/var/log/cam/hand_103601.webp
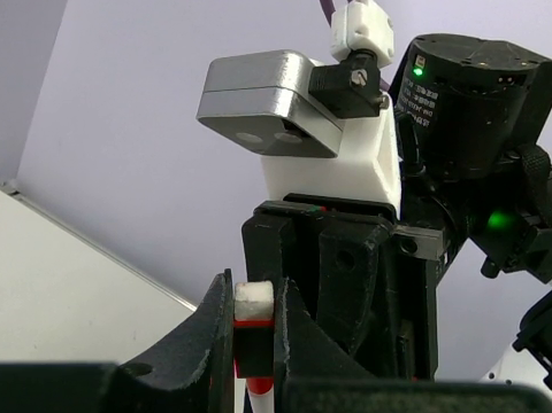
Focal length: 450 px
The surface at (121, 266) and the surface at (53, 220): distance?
6.1 in
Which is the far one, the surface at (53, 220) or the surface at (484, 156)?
the surface at (53, 220)
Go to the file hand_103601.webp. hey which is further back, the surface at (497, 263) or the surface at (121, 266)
the surface at (121, 266)
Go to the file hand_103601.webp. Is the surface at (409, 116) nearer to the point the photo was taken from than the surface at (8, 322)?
yes
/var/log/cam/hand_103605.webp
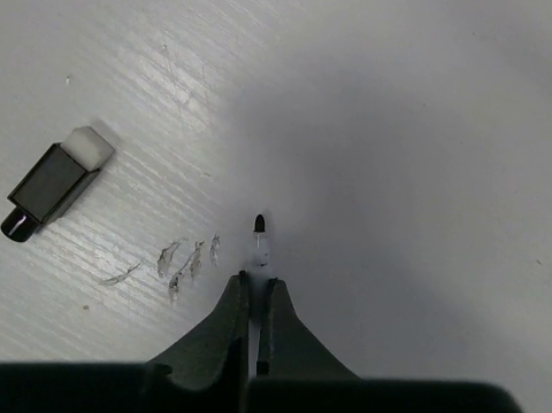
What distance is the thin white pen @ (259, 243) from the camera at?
5.8 in
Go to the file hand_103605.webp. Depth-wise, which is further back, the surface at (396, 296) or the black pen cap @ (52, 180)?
the surface at (396, 296)
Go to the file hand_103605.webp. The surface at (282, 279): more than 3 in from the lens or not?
yes
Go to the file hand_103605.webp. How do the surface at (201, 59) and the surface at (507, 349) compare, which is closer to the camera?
the surface at (201, 59)
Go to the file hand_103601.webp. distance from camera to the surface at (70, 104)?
30.9 in
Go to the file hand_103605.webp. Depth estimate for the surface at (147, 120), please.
5.5 in
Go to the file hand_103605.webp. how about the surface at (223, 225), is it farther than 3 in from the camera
yes
